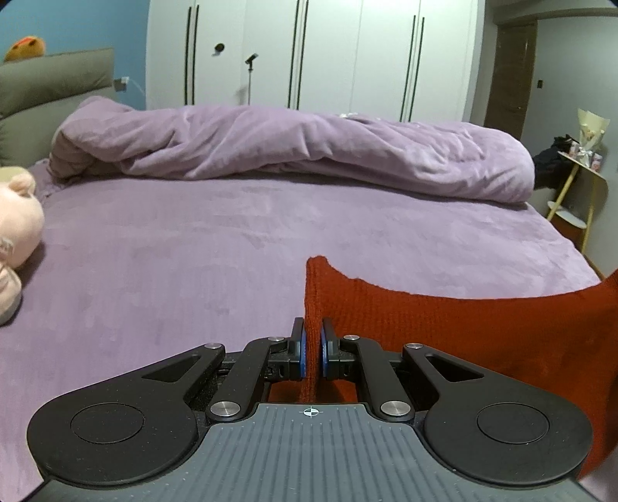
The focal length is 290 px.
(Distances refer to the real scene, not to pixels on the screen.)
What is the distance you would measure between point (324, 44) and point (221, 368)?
6.812ft

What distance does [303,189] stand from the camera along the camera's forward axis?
2.250 feet

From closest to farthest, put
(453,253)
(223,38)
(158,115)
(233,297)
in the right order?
1. (233,297)
2. (453,253)
3. (158,115)
4. (223,38)

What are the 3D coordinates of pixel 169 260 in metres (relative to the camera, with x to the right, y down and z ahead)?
(-0.221, 0.007, 0.419)

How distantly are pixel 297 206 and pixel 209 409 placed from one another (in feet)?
1.837

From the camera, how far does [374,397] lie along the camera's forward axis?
2.57 inches

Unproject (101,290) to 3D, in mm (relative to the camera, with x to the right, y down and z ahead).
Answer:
(-308, 50, 343)

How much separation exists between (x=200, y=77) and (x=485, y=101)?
345.1cm

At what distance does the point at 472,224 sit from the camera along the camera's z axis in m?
0.600

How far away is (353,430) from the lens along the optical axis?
55mm

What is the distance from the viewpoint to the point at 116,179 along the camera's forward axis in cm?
69.5

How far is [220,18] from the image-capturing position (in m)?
1.435

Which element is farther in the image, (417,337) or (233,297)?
(233,297)

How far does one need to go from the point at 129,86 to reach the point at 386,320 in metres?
2.274

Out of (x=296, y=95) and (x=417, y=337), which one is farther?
(x=296, y=95)

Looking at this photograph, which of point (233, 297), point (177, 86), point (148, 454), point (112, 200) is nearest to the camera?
point (148, 454)

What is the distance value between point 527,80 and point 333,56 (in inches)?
91.04

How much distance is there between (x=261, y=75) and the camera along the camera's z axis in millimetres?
1698

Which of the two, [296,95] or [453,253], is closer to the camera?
[453,253]

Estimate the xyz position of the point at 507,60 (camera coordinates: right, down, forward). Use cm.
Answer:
(243.1, -240.8, 229.6)

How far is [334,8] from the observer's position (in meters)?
1.395

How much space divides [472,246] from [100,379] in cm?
64.5

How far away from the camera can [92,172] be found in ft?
2.320
